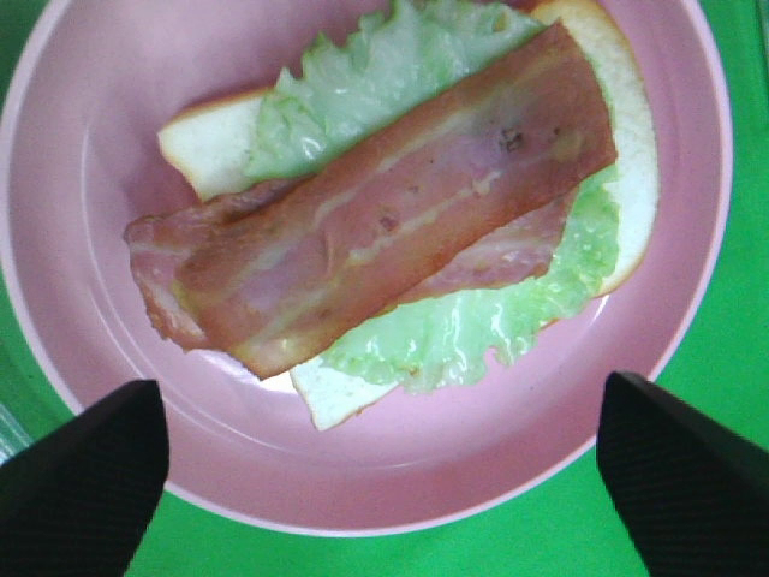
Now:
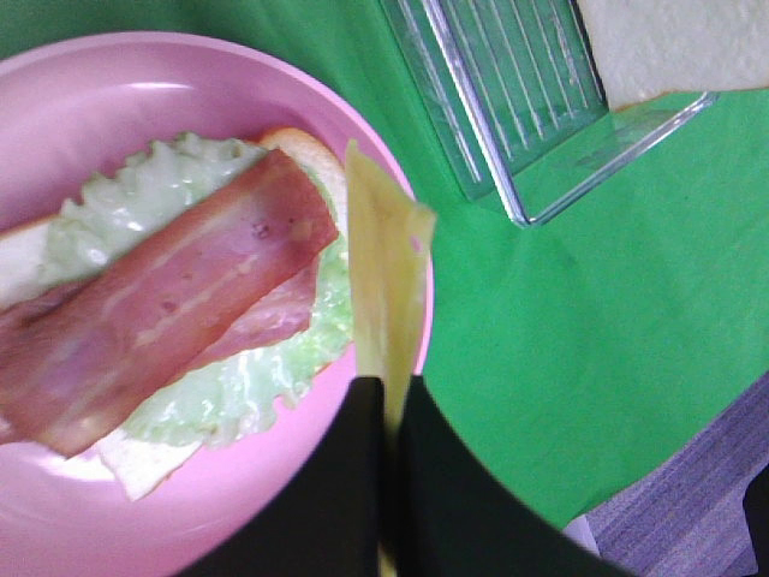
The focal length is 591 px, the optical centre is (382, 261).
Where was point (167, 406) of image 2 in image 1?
[370, 339]
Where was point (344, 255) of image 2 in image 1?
[609, 186]
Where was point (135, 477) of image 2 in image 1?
[325, 406]
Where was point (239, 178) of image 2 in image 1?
[497, 62]
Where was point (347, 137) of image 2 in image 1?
[651, 18]
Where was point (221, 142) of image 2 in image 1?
[482, 7]
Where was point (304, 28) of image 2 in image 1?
out of view
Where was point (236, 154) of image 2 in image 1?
[498, 26]
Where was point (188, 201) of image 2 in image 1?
[427, 88]
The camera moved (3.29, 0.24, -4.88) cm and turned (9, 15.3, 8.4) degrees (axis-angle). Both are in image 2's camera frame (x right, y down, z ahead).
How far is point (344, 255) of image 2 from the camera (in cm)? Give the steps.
Same point in image 1: (609, 186)
Lens distortion: small
With the camera's turn undone = (609, 186) rotated by (-9, -15.3, -8.4) degrees = (434, 262)
Disparity in x = 434 - 344 = 90 px
Pixels from centre = 434 - 382 = 52 px
Depth = (focal length * move right - pixels from centre * move ahead) / disparity = (591 * 3.29 - 52 * (-4.88)) / 90 = (1944.39 - (-253.76)) / 90 = 2198.15 / 90 = 24.4 cm
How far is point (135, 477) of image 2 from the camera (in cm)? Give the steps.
Same point in image 1: (325, 406)
Lens distortion: small
With the camera's turn undone = (325, 406) rotated by (-9, -15.3, -8.4) degrees = (182, 542)
Disparity in y = 542 - 477 = 65 px
Pixels from centre = 542 - 261 = 281 px
Depth = (focal length * move down - pixels from centre * move ahead) / disparity = (591 * 0.24 - 281 * (-4.88)) / 65 = (141.84 - (-1371.28)) / 65 = 1513.12 / 65 = 23.3 cm
